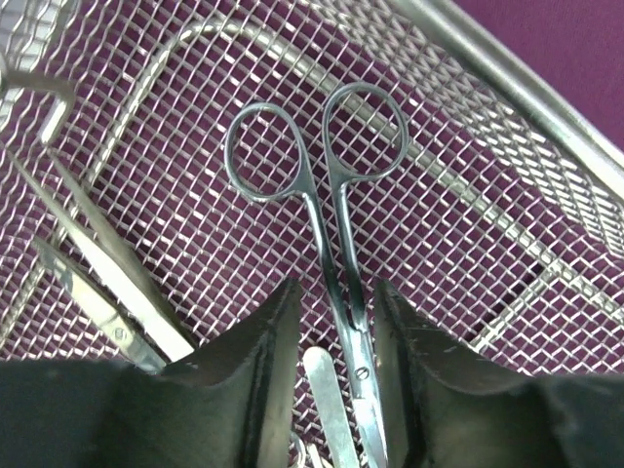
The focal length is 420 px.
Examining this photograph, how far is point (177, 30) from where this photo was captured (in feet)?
0.459

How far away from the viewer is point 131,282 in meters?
0.153

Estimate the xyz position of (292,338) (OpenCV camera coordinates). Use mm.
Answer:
(-5, 29, 119)

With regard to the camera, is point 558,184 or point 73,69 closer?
point 558,184

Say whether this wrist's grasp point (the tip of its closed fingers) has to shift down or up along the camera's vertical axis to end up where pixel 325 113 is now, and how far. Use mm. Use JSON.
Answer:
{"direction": "up", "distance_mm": 59}

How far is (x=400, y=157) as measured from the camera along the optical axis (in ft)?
0.456

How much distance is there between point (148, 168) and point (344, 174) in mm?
71

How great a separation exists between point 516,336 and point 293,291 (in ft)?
0.280

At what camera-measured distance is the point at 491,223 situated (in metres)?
0.142

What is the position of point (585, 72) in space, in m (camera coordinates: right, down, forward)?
(0.087, -0.051, 0.128)

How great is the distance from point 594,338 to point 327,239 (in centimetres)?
10.5

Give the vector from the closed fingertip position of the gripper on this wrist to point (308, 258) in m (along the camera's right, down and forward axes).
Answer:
(-0.010, -0.010, 0.005)

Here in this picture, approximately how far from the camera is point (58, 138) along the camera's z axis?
0.153 meters

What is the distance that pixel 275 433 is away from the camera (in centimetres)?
9.0

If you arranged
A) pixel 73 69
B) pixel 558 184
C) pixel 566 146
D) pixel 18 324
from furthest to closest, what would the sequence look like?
1. pixel 18 324
2. pixel 73 69
3. pixel 558 184
4. pixel 566 146

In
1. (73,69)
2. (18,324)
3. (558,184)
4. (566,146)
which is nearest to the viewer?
(566,146)

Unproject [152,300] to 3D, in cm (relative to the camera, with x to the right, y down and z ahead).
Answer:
(-5.8, 2.4, 15.7)

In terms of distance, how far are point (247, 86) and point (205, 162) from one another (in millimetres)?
30

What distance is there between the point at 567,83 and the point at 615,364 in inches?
4.07

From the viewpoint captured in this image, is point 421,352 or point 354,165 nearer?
point 421,352

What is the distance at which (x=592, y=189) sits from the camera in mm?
96

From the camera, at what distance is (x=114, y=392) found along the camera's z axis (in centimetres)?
3.4

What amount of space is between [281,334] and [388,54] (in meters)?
0.083

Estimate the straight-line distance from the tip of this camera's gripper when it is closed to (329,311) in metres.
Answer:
0.013

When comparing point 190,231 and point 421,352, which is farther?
point 190,231

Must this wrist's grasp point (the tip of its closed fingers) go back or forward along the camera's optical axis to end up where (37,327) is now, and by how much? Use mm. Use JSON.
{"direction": "forward", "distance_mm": 28}

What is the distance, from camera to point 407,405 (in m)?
0.074
